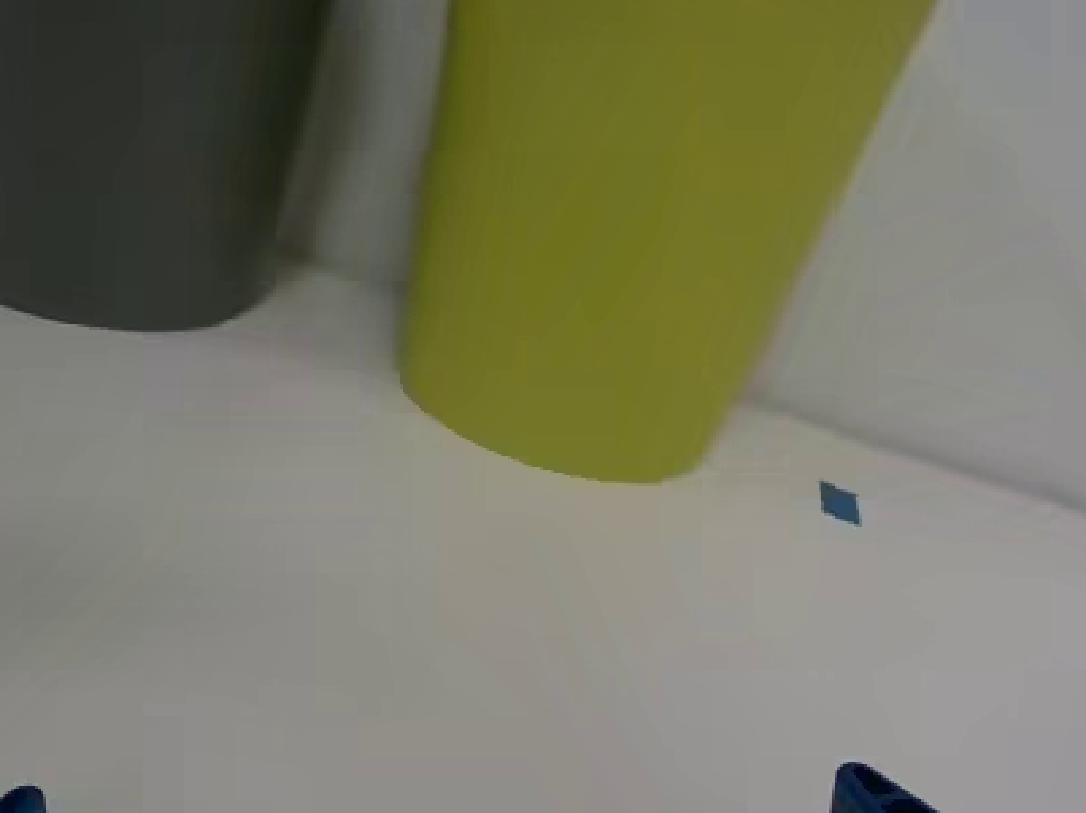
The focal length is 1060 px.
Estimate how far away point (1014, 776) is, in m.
0.35
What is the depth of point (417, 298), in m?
0.48
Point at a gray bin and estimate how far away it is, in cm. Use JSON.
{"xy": [125, 39], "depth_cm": 41.0}
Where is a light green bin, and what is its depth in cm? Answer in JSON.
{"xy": [636, 144], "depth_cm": 38.8}
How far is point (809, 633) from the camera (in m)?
0.40
